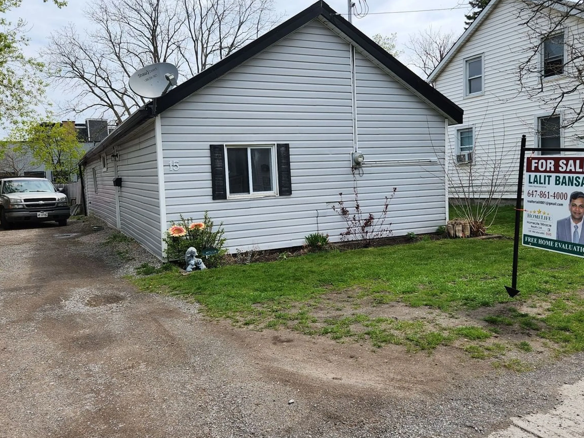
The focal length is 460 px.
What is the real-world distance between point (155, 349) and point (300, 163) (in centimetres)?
603

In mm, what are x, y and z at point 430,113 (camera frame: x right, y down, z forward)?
(3421, -2593, 11196)

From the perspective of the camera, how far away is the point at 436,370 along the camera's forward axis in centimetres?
391

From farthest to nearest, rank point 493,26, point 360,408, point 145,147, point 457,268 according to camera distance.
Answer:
1. point 493,26
2. point 145,147
3. point 457,268
4. point 360,408

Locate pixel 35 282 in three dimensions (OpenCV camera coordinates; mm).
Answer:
(-4423, 1087, 7999)

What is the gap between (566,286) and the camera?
6.34 m

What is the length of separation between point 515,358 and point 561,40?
1498 centimetres

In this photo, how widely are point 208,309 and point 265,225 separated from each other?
3.85 meters

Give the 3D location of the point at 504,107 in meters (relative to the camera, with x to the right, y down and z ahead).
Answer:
(8.08, -4.26, 17.22)

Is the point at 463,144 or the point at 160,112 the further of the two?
the point at 463,144

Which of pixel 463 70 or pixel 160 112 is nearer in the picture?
pixel 160 112

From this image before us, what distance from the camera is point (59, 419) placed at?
3325 mm

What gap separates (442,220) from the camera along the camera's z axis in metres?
11.6

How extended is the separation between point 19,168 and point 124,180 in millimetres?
39327

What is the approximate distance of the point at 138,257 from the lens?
9946 millimetres

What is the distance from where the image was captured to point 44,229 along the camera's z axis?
16.7 m

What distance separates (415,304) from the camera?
18.8 ft

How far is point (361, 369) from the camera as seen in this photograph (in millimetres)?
3971

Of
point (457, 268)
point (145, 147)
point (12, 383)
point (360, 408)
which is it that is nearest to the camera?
point (360, 408)

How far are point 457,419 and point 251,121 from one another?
24.3 ft

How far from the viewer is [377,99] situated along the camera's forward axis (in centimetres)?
1061

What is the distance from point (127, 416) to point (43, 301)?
164 inches

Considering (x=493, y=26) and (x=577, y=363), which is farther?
(x=493, y=26)
